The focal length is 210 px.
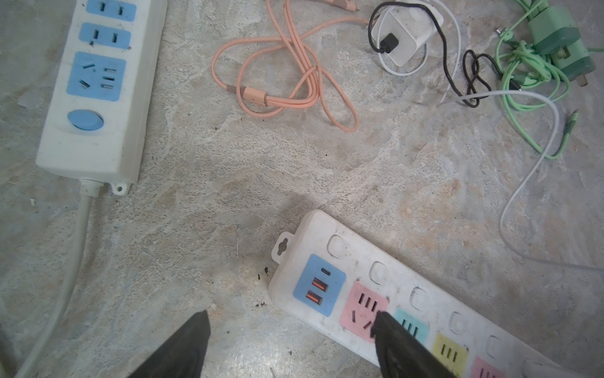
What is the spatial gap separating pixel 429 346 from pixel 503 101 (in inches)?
11.81

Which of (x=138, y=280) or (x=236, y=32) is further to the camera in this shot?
(x=236, y=32)

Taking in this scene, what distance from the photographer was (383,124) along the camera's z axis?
0.784 ft

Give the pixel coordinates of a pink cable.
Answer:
(308, 78)

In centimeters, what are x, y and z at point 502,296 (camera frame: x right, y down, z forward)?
(23.5, 9.9, 23.4)

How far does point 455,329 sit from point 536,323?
5.74 inches

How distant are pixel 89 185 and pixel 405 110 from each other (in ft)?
1.021

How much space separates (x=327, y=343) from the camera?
0.190m

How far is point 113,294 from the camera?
164 mm

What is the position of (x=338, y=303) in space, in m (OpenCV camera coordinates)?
(0.037, 0.076, 0.167)

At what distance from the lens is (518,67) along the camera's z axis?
0.291 m

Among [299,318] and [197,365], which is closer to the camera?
[197,365]

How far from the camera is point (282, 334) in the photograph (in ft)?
0.602

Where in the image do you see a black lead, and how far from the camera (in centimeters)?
(445, 53), 25.9 centimeters

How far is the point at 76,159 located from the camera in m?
0.147

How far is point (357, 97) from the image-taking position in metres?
0.238

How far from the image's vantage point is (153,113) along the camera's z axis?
7.52 inches

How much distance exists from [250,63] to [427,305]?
0.891 feet

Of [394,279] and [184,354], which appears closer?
[184,354]
